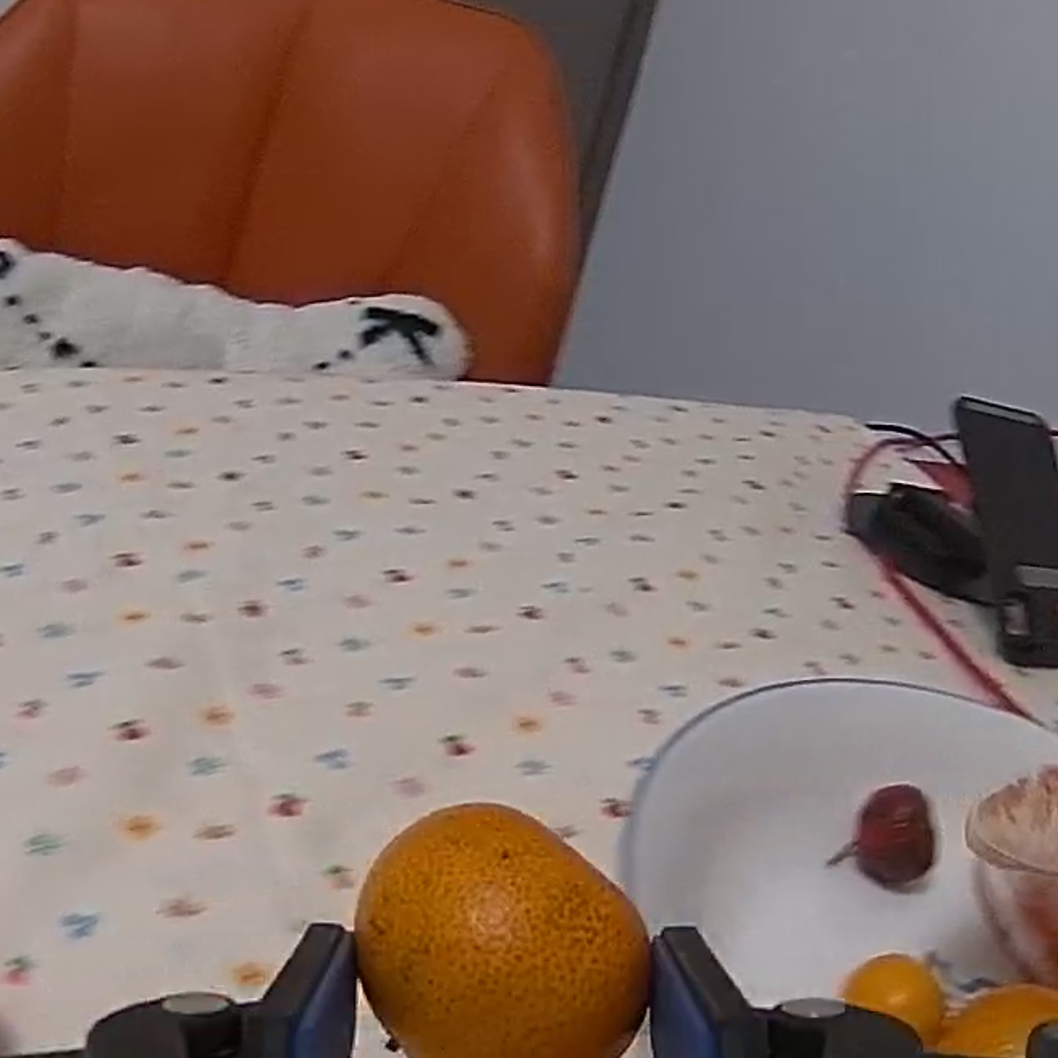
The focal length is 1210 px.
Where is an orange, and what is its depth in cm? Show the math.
Pixel: (499, 957)
Opposite edges: (404, 1048), (588, 865)
Apparent size = √((588 − 404)² + (1048 − 865)²) = 260 px
Actual size ≈ 3.3 cm
Distance from the camera = focal length × actual size ÷ apparent size = 1210 × 3.3 ÷ 260 = 15.4 cm
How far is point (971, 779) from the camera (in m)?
0.329
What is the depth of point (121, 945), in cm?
24.3
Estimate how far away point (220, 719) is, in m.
0.312
